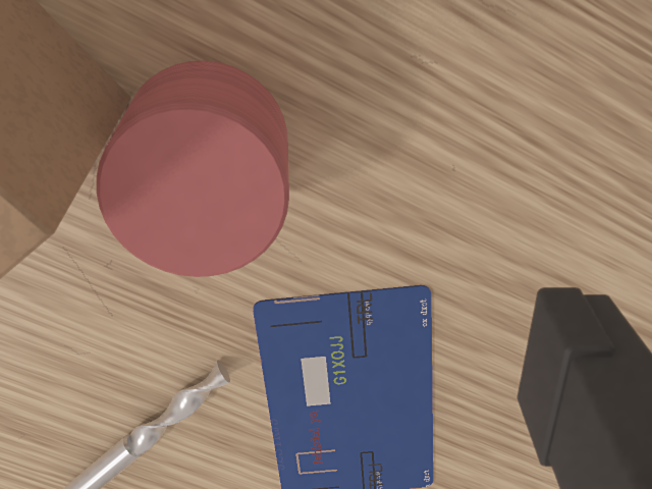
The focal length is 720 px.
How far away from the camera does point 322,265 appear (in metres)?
0.212

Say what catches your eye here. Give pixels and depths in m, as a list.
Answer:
- card (349,387): 0.234 m
- cylinder (197,171): 0.157 m

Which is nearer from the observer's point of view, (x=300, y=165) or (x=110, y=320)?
(x=300, y=165)

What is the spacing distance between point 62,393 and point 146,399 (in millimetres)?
27

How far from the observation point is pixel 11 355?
8.73 inches

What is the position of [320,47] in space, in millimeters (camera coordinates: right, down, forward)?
(-1, -49, 180)

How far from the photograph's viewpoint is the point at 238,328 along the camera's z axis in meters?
0.221

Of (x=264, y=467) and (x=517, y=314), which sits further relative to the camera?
(x=264, y=467)

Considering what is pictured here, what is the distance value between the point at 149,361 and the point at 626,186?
0.151m

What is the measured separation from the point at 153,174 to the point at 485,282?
10.8cm

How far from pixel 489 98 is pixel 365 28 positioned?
0.038 m

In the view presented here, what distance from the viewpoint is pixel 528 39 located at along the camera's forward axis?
0.597 ft

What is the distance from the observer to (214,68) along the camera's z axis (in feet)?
0.571

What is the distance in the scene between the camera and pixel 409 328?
0.734 ft

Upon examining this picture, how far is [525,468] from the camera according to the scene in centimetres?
25.8

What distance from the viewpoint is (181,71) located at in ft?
0.562

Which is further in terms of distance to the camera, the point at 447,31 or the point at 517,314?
the point at 517,314

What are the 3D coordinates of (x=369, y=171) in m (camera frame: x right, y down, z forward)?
(0.012, -0.020, 0.198)
